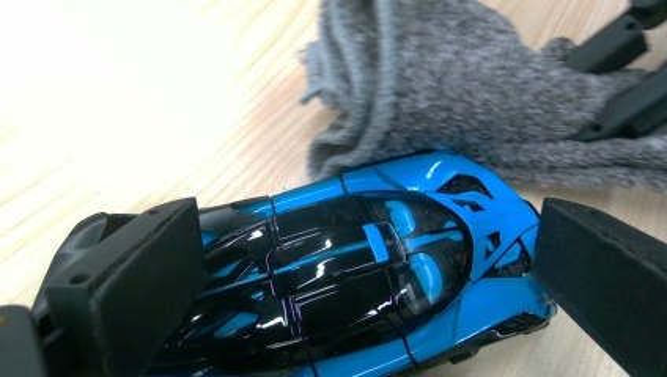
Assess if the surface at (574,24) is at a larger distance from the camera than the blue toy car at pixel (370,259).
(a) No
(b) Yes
b
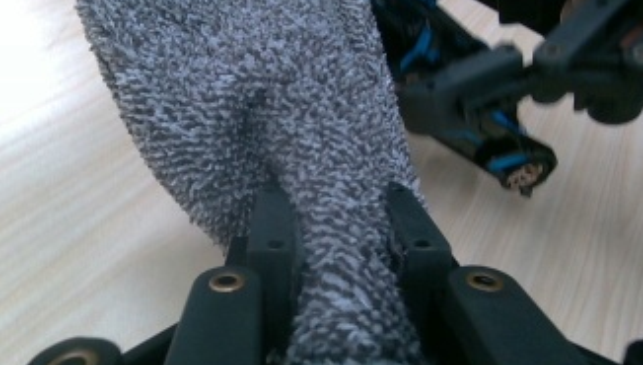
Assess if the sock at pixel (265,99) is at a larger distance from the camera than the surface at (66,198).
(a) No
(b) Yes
a
